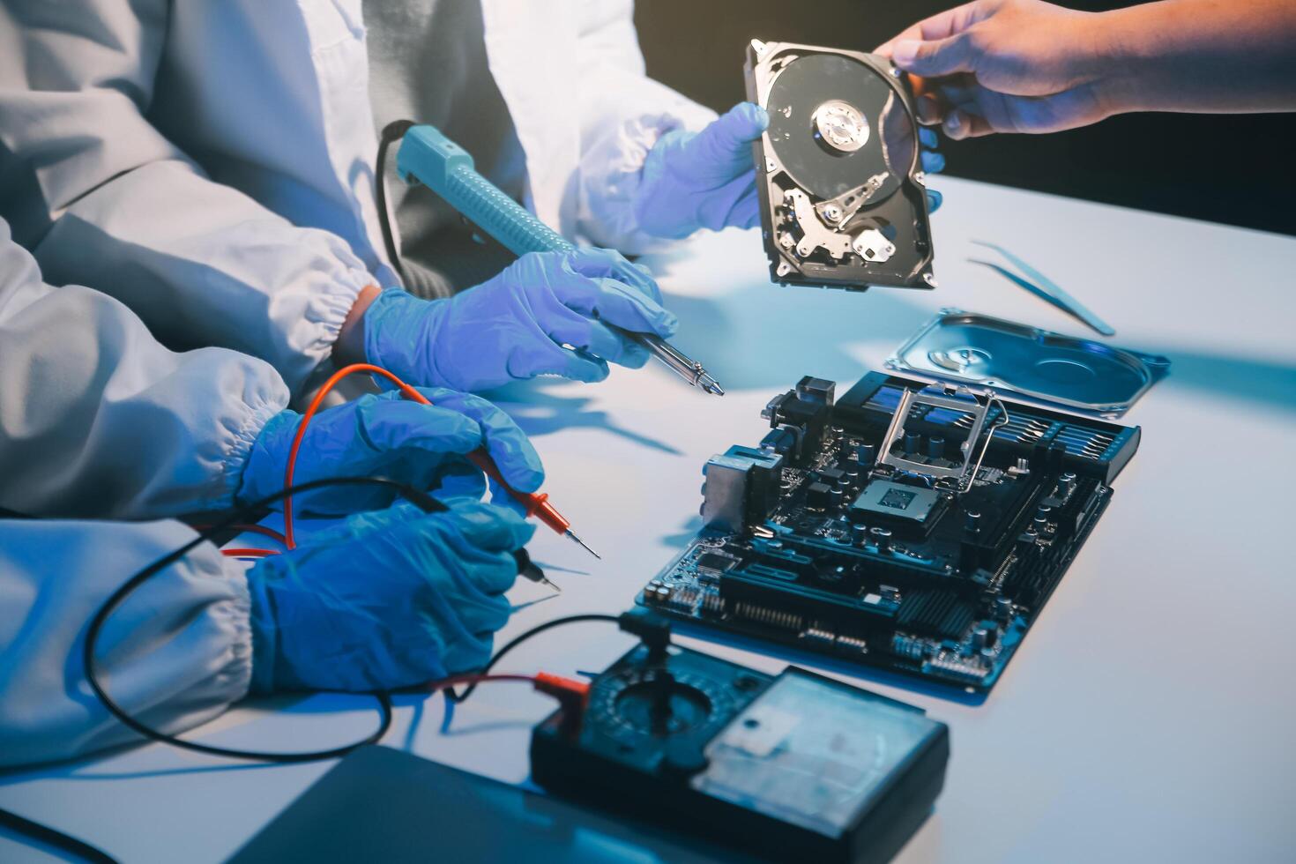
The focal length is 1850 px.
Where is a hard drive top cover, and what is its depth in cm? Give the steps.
Location: (1029, 363)
Endpoints: (904, 342), (1156, 381)
Size in the image = √((1156 − 904)² + (381 − 342)²) = 255 px
True size ≈ 14.4 cm
Depth = focal length × true size ÷ size in the image = 1850 × 14.4 ÷ 255 = 104.5 cm
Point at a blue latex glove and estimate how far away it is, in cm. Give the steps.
Location: (520, 324)
Endpoints: (364, 347), (659, 303)
Size in the image = √((659 − 364)² + (347 − 303)²) = 298 px
True size ≈ 15.5 cm
Depth = focal length × true size ÷ size in the image = 1850 × 15.5 ÷ 298 = 96.2 cm
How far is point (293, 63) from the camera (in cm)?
99.9
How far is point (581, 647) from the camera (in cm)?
79.1
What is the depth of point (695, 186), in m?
1.11
